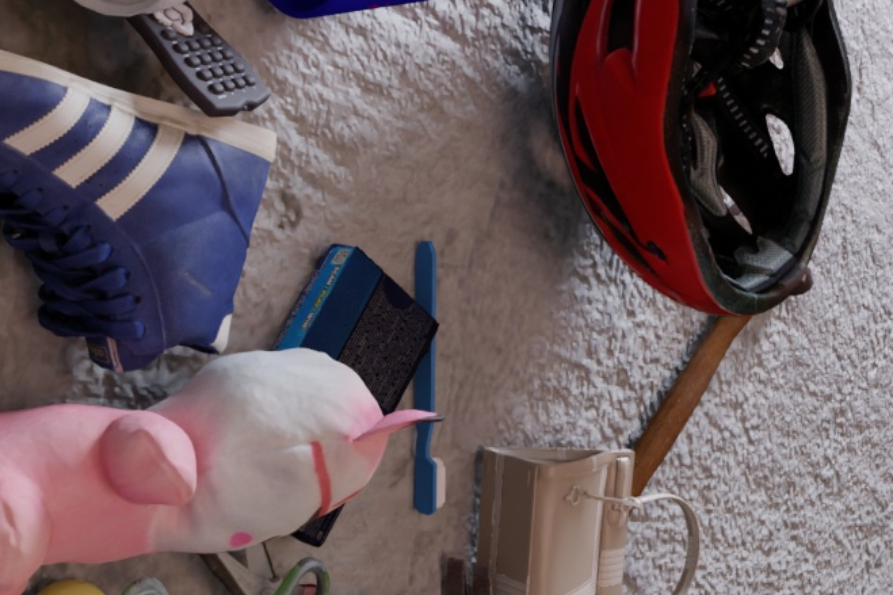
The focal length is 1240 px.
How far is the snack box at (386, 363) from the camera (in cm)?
68.4
